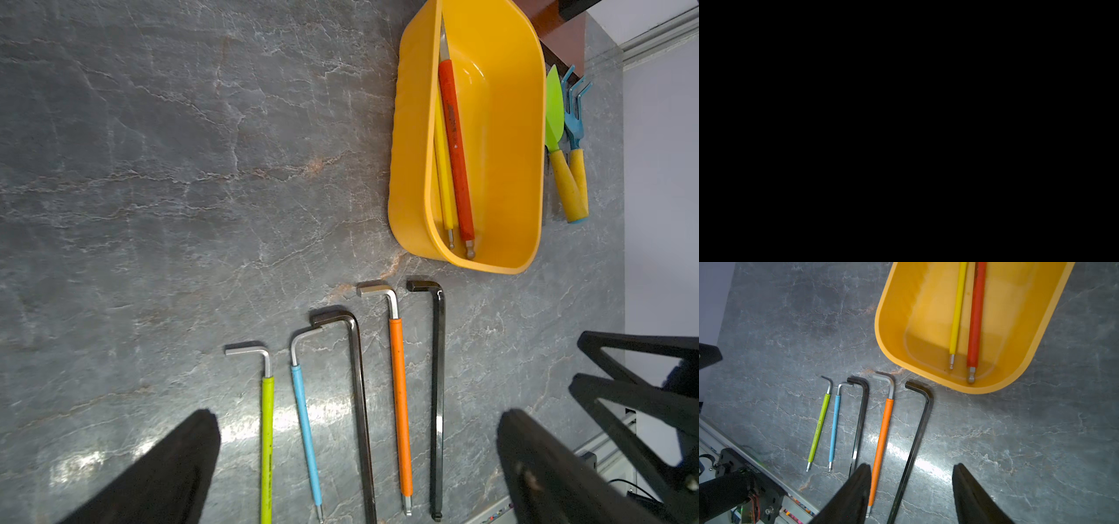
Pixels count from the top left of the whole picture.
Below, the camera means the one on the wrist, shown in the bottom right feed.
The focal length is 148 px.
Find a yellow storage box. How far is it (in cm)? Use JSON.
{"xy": [892, 329], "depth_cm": 19.5}
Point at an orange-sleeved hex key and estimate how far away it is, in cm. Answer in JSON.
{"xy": [882, 438], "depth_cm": 22.6}
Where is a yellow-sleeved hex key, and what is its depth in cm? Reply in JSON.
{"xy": [956, 318], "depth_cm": 20.3}
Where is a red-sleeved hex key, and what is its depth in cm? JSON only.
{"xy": [975, 329], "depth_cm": 19.0}
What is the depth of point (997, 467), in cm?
19.2
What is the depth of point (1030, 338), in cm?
13.8
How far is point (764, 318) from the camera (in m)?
0.321
